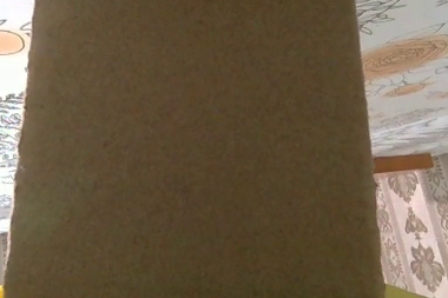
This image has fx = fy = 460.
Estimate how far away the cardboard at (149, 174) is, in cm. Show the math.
Real size ≈ 4.8 cm
Edges: (17, 174), (371, 174)
Apparent size = 371 - 17 = 354 px
Distance = focal length * real size / apparent size = 460 * 4.8 / 354 = 6.2 cm
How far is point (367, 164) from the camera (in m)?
0.061
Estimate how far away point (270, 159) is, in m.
0.061
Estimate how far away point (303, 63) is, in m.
0.064
